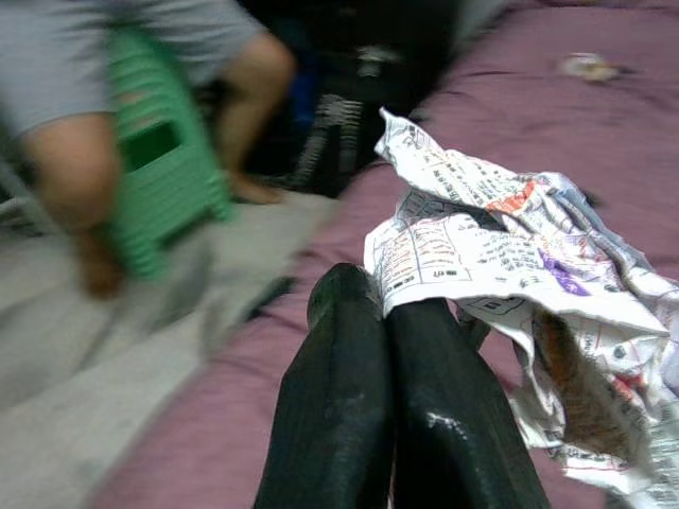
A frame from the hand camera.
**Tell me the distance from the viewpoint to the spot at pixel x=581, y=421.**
The spot at pixel x=581, y=421 sits about 0.094 m away.

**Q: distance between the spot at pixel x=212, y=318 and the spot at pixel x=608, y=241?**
Approximately 0.956 m.

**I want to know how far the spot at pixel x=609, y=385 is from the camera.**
It's roughly 0.089 m from the lens.

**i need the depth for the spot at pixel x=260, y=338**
The depth is 0.469 m.

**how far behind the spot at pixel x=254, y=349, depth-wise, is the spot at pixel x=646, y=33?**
Looks like 0.452 m.

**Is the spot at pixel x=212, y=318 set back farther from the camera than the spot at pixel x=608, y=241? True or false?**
True

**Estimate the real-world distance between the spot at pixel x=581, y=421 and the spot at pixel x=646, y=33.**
Best guess: 1.132 m.

